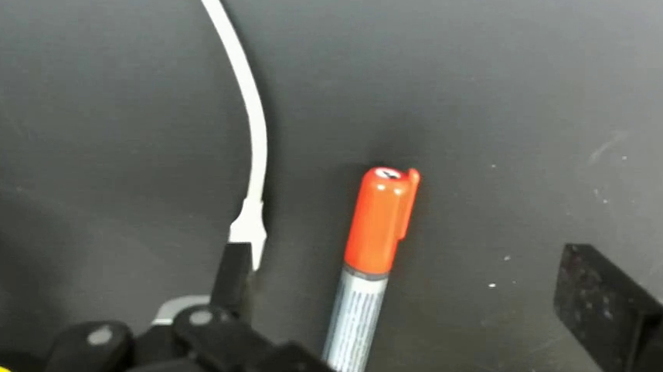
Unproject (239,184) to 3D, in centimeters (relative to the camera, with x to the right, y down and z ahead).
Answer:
(-3.5, 0.0, 21.4)

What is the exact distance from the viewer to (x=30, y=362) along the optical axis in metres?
0.242

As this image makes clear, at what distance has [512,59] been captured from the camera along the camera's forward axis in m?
0.199

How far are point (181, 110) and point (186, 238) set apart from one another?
5.2 cm

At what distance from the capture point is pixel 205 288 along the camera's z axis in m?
0.230

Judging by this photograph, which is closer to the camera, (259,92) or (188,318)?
(188,318)

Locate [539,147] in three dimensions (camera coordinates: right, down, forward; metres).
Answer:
(0.075, -0.014, 0.210)

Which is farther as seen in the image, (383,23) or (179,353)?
(383,23)

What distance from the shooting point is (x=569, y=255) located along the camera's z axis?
0.518 ft

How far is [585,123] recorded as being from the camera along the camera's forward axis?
20.7 centimetres

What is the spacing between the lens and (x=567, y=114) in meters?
0.206

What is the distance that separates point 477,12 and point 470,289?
0.107 meters

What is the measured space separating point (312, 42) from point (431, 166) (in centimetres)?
6.3

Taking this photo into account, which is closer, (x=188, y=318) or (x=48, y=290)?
(x=188, y=318)

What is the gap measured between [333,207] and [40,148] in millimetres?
112

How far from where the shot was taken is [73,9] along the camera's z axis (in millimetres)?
190

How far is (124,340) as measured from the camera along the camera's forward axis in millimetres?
103

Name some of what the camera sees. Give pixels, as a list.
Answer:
- white cable (235,51)
